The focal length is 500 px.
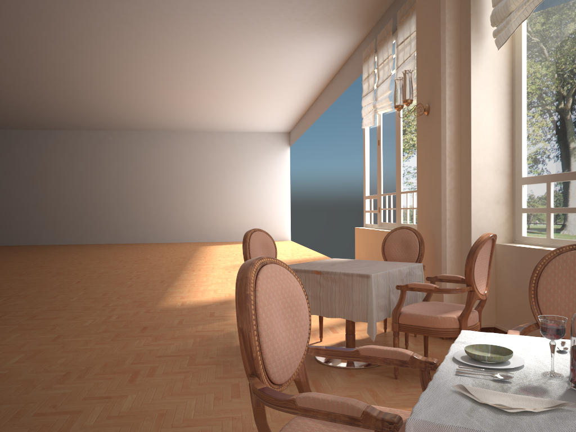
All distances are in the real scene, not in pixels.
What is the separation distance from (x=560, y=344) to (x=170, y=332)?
360 cm

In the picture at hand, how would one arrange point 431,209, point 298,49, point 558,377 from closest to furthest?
point 558,377
point 431,209
point 298,49

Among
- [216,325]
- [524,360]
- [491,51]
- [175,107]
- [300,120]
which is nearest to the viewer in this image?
[524,360]

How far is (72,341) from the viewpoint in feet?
13.8

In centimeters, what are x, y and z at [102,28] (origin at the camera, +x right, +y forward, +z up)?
(-294, 789, 306)

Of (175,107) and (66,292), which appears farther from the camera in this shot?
(175,107)

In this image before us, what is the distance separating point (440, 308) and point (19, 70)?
399 inches

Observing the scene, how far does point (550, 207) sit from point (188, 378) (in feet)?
9.00

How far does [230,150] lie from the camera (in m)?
18.1

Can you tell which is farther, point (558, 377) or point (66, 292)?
point (66, 292)

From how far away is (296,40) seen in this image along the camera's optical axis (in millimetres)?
8553

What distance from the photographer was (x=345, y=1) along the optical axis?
697 centimetres

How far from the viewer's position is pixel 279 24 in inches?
307

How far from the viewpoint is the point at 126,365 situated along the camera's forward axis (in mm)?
3508

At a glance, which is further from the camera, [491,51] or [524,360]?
[491,51]

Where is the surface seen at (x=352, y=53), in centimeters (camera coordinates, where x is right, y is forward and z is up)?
(120, 928, 313)

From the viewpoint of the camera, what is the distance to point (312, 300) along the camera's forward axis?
11.0ft

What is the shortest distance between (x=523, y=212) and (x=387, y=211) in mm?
3298

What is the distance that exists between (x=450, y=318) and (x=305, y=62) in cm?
777

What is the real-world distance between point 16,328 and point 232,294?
2.57 metres

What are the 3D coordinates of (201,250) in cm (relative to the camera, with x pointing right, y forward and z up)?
(-248, 1430, -80)

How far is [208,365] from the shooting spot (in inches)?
137

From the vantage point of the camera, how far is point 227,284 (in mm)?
7361
